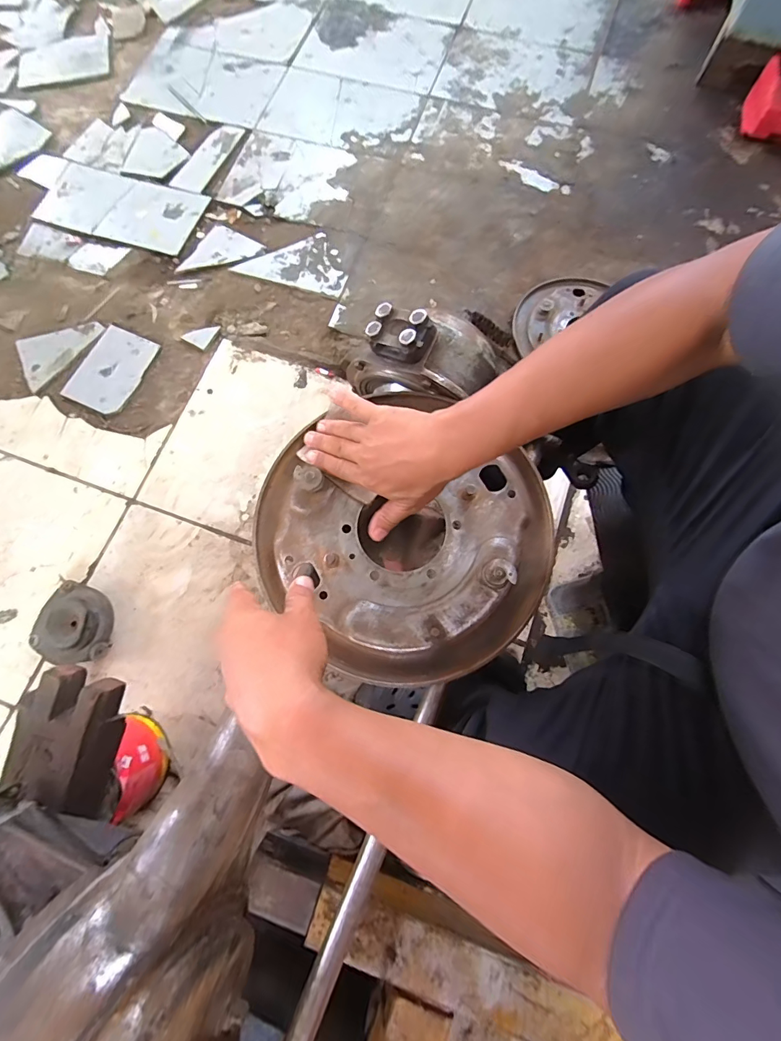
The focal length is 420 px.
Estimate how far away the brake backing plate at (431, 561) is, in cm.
43.5
